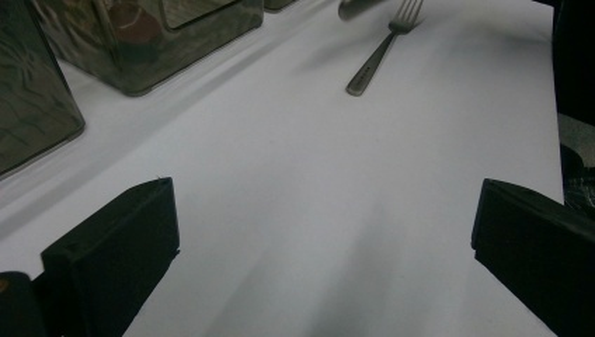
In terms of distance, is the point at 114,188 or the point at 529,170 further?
the point at 529,170

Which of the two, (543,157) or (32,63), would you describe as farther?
(543,157)

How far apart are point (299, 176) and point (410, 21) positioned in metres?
0.253

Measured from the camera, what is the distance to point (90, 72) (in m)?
0.200

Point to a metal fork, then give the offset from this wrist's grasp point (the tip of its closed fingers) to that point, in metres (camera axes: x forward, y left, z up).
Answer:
[382,48], offset (0.166, -0.068, 0.118)

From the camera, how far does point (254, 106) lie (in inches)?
8.22

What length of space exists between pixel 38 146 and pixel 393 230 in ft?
0.614

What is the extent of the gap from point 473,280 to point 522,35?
339mm

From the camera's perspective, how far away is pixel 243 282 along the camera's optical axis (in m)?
0.132

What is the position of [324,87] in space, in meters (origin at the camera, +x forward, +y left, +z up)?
(0.233, -0.021, 0.062)

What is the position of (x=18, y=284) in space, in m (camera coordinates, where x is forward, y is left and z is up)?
(0.047, 0.044, -0.018)

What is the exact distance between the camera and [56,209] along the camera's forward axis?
0.143 m

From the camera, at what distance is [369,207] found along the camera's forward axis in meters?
0.166

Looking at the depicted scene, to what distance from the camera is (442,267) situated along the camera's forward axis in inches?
5.82

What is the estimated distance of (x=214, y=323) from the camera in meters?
0.120

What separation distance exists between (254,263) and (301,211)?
1.43 inches

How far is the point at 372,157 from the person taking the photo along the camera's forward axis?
0.191 meters

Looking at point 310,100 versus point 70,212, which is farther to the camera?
point 310,100
